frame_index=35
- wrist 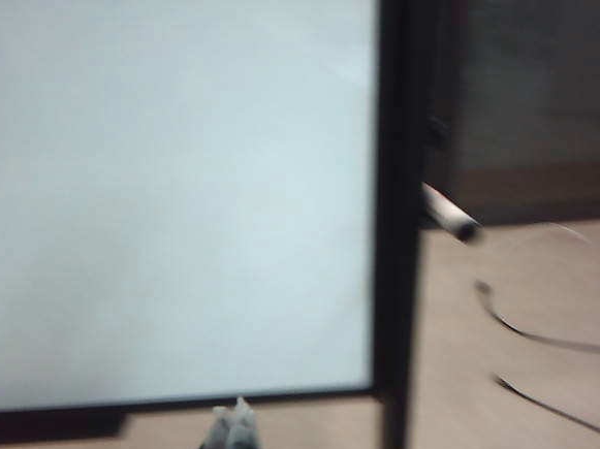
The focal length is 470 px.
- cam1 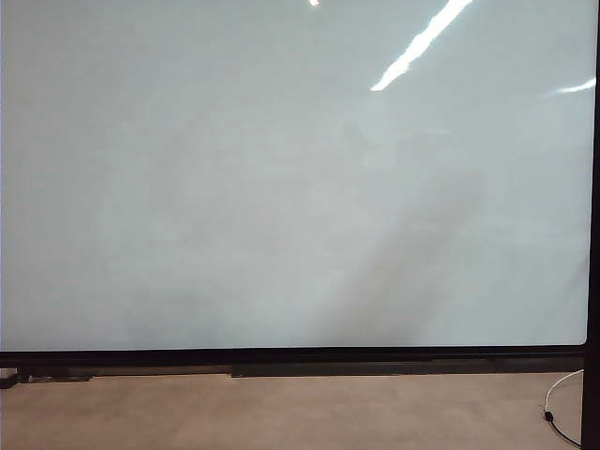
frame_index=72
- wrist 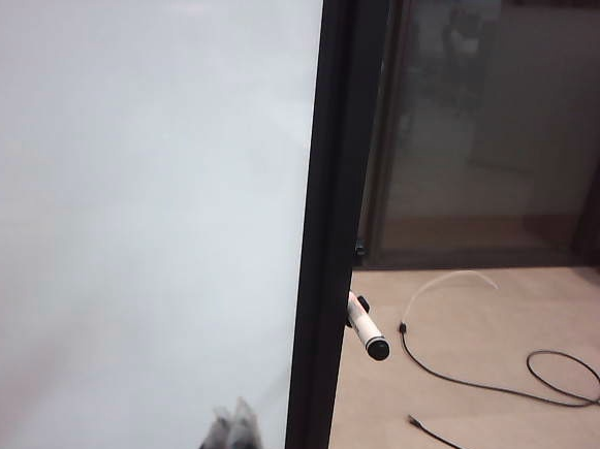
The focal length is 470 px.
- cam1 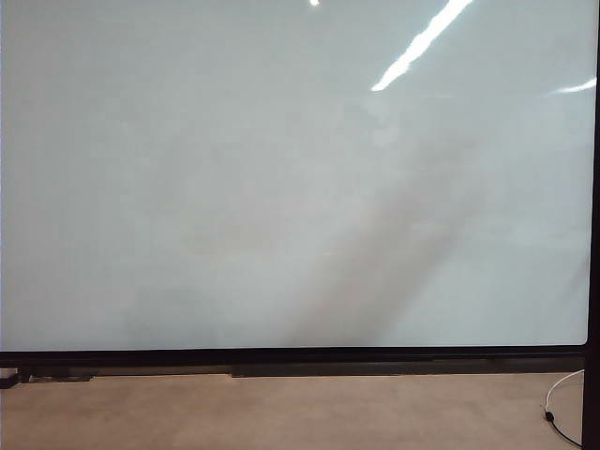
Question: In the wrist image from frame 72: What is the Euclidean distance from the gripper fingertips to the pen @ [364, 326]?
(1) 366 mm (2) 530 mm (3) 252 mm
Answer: (3)

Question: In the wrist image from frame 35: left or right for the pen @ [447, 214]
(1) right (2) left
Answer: (1)

